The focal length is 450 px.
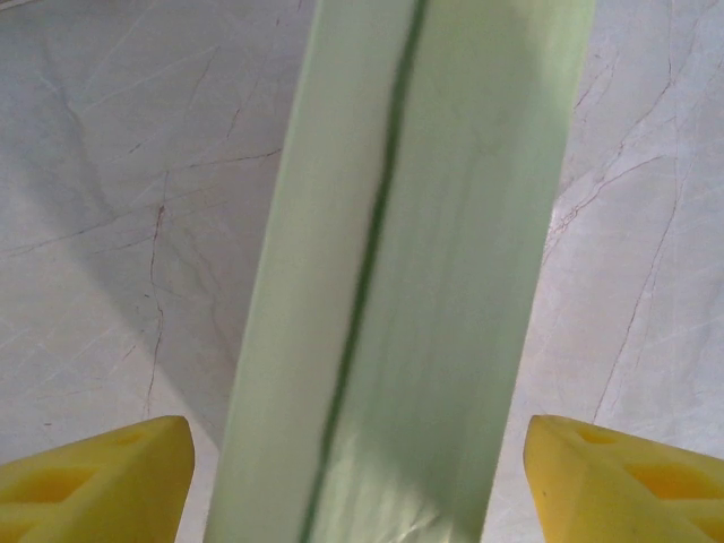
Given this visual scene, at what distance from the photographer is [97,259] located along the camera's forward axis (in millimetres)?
156

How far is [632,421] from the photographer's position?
0.181 meters

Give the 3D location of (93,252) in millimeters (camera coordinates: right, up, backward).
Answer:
(-93, 7, -156)

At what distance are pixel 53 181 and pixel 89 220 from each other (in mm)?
18

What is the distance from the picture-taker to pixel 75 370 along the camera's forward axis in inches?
6.14

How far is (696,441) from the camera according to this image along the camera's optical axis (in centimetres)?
18.5

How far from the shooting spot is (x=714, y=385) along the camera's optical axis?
0.185 meters

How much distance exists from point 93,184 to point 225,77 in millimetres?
60

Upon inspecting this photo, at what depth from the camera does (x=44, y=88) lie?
0.153 meters

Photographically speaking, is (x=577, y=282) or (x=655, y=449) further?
(x=577, y=282)

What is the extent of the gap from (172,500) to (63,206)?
0.386 feet

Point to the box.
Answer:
(396, 283)

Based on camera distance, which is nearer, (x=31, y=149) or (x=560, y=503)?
(x=560, y=503)

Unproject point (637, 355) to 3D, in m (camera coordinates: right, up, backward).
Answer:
(0.116, -0.034, -0.181)

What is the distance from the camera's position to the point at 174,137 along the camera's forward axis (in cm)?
15.8

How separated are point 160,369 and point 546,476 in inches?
5.15

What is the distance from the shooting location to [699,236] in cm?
18.3

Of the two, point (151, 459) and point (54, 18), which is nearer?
point (151, 459)
